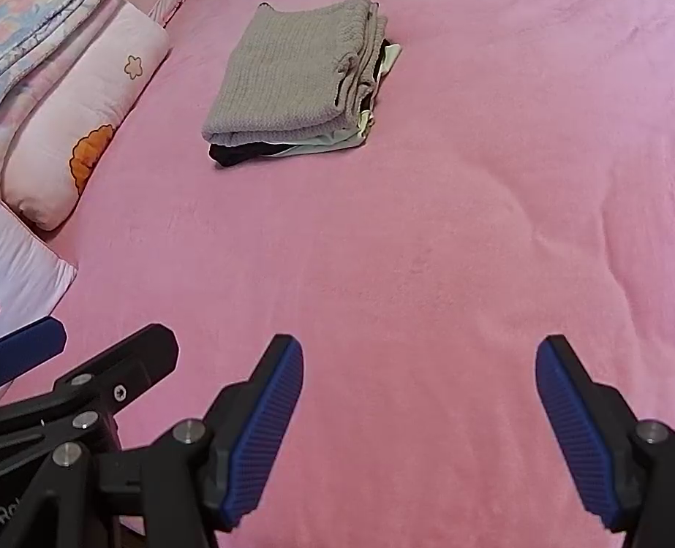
Looking at this photo, would you say the grey knit garment at (290,72) is nearer to the camera than pixel (656,265)? (Y/N)
N.

Distance of pixel (278,1) from camera < 200 cm? (Y/N)
Y.

Give me the depth of pixel (464,39). Answer in cm.
Roughly 65.5 cm.

Tell which is farther away: pixel (487,472) or pixel (142,74).
Pixel (142,74).

distance camera pixel (114,233)
Answer in cm.
Roughly 75.9 cm.

